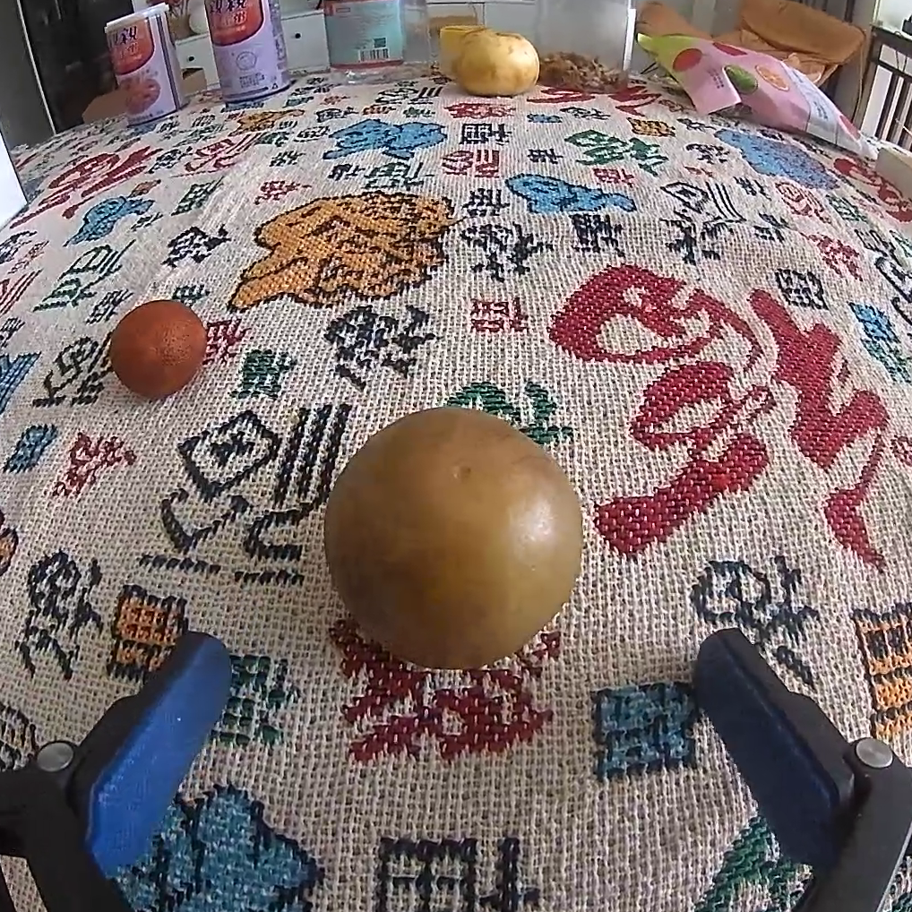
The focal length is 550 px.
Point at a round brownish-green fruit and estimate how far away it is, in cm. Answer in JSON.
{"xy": [453, 538], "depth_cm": 8.3}
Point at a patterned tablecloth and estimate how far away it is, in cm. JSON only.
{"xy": [720, 364], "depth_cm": 16.2}
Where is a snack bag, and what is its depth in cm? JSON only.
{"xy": [756, 81], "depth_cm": 30.3}
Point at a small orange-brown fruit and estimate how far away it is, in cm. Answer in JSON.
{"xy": [158, 350], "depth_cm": 14.2}
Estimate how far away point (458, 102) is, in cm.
33.0
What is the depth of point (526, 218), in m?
0.203
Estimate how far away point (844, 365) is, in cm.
16.4
